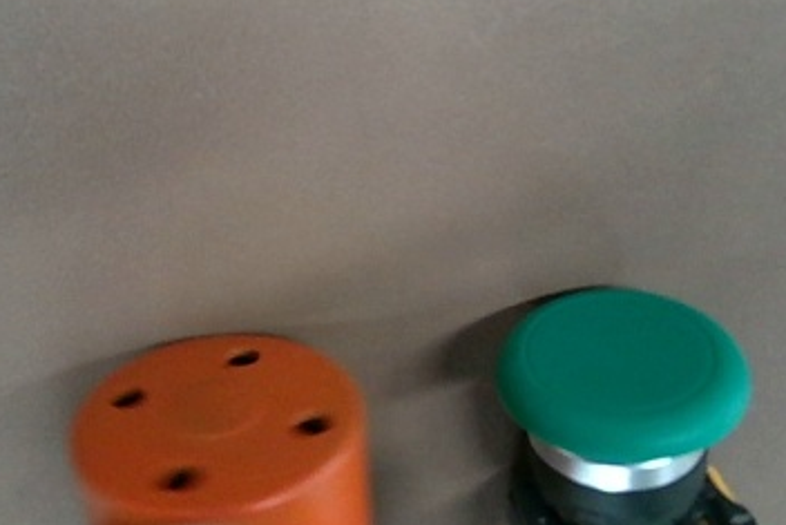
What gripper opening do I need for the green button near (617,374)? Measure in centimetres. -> 3.8 cm
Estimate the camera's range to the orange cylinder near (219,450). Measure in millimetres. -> 125 mm
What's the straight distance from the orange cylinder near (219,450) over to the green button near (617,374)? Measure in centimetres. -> 6.3 cm
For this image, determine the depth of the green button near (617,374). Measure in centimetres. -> 13.6 cm
